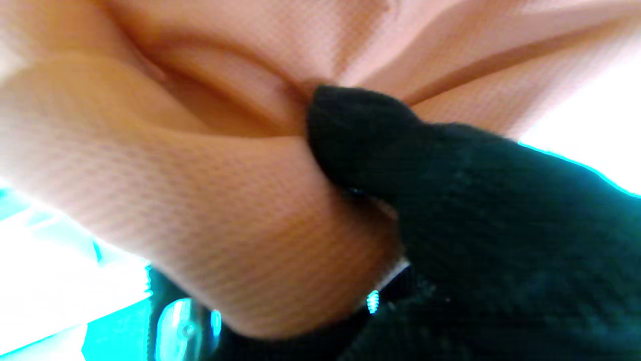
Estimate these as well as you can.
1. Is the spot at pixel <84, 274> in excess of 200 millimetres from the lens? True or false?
True
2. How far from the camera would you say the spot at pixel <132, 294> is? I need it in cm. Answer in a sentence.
The range from the camera to the spot at pixel <132, 294> is 35.6 centimetres.
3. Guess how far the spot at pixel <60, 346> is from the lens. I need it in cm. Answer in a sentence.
The spot at pixel <60, 346> is at a depth of 33.5 centimetres.
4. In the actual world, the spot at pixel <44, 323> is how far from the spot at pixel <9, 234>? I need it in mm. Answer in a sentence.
The segment joining the spot at pixel <44, 323> and the spot at pixel <9, 234> has a length of 118 millimetres.
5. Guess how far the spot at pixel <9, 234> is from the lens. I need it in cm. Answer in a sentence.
The spot at pixel <9, 234> lies at roughly 33.3 centimetres from the camera.
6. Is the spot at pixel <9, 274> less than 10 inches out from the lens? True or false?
False
